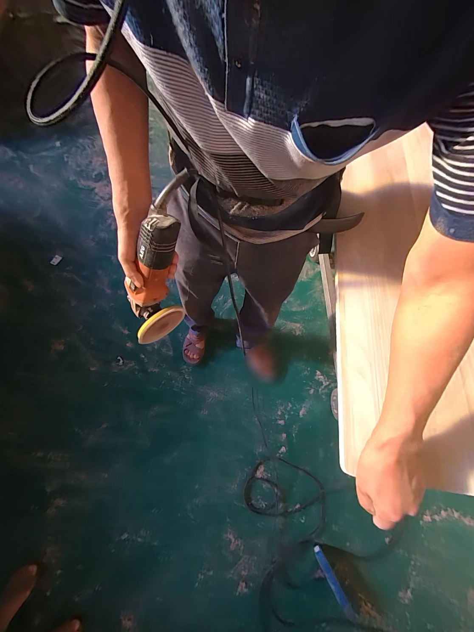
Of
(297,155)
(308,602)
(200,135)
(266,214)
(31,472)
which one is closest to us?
(297,155)

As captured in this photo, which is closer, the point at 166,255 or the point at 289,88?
the point at 289,88

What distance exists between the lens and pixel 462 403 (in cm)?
44.1

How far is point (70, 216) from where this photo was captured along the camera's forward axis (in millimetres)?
1597

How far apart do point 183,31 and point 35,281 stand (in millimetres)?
1576

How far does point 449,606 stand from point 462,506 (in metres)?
0.330

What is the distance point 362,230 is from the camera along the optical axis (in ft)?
1.977

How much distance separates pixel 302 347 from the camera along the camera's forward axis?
1.291 meters

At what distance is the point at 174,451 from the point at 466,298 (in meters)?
1.133

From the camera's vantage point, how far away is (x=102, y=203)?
1672 millimetres

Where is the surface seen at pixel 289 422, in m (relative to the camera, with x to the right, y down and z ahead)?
(0.239, 0.486, 1.137)

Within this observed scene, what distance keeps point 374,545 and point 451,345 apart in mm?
1140

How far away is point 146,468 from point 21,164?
2.148 m

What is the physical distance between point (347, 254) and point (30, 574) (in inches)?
59.37

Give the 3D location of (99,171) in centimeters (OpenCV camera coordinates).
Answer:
(-98.5, -103.3, 178.4)

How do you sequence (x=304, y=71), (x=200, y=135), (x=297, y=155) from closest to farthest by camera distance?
(x=304, y=71) < (x=297, y=155) < (x=200, y=135)

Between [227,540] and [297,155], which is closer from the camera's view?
[297,155]

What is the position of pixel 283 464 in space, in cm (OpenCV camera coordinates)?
(19.6, 62.9, 105.5)

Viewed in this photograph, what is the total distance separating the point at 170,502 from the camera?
3.267ft

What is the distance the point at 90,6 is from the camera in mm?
271

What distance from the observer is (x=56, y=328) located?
4.236ft

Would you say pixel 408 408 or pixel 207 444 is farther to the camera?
pixel 207 444

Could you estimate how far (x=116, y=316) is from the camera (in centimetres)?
134.2
